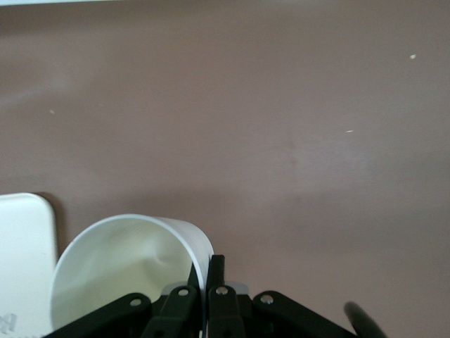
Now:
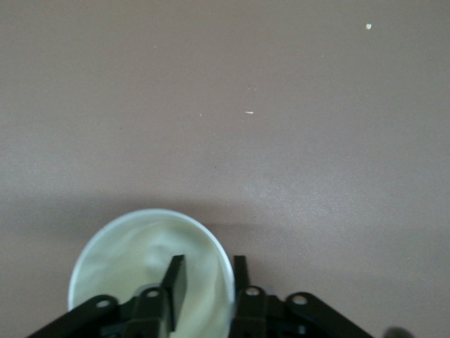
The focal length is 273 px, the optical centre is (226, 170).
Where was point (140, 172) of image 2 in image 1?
[294, 184]
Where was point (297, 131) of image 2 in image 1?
[383, 138]
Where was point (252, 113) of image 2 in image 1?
[352, 131]
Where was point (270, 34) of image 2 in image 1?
[352, 77]
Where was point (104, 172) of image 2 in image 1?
[271, 189]
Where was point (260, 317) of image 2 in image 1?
on the gripper
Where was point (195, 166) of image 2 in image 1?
[326, 173]
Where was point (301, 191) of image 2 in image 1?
[393, 174]
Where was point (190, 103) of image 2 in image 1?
[313, 134]
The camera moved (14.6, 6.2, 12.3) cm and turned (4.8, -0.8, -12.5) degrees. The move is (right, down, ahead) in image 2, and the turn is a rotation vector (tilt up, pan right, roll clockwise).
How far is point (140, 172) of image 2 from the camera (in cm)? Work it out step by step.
Match in image 1: (294, 184)
Lens distortion: small
Corrected for the turn = (294, 184) rotated by (-4.8, 0.8, 12.5) degrees = (292, 222)
Disparity in x = 292 - 140 = 152 px
Pixels from centre = 292 - 226 = 66 px
Depth = (focal length * move right - pixels from centre * move ahead) / disparity = (273 * 14.6 - 66 * 12.3) / 152 = (3985.8 - 811.8) / 152 = 3174 / 152 = 20.9 cm
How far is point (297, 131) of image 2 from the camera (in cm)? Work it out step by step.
Match in image 1: (383, 138)
Lens distortion: small
Corrected for the turn = (383, 138) rotated by (-4.8, 0.8, 12.5) degrees = (389, 196)
Disparity in x = 389 - 297 = 92 px
Pixels from centre = 389 - 226 = 163 px
Depth = (focal length * move right - pixels from centre * move ahead) / disparity = (273 * 14.6 - 163 * 12.3) / 92 = (3985.8 - 2004.9) / 92 = 1980.9 / 92 = 21.5 cm
